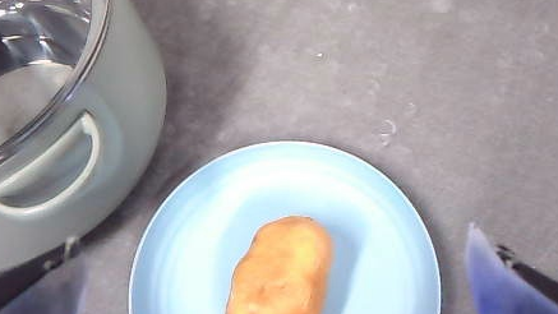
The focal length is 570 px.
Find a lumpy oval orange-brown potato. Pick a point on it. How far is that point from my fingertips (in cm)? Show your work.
Where the fingertips would meet: at (279, 254), depth ≈ 13.4 cm
Lumpy oval orange-brown potato: at (282, 273), depth ≈ 33.8 cm
Forward = object depth − fingertip depth = 33.8 − 13.4 = 20.4 cm
Right of the fingertips ≈ 0.2 cm
Down from the fingertips ≈ 5.1 cm
Total distance = √(forward² + right² + down²) = √(20.4² + 0.2² + 5.1²) = 21.0 cm
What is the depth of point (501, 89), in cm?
44.1
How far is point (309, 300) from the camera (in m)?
0.336
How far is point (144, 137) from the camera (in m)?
0.398
